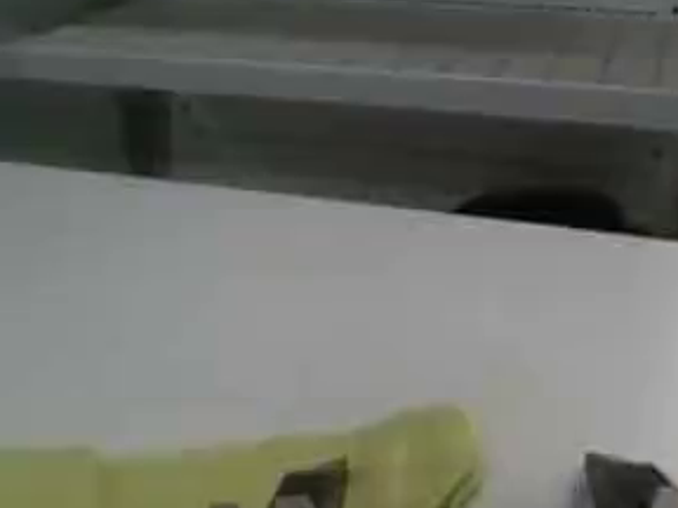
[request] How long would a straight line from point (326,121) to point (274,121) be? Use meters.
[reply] 0.093m
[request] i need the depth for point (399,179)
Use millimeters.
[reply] 1288mm
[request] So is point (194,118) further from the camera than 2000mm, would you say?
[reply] no
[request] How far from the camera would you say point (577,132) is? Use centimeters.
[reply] 114.2cm
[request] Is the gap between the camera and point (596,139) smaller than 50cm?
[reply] no
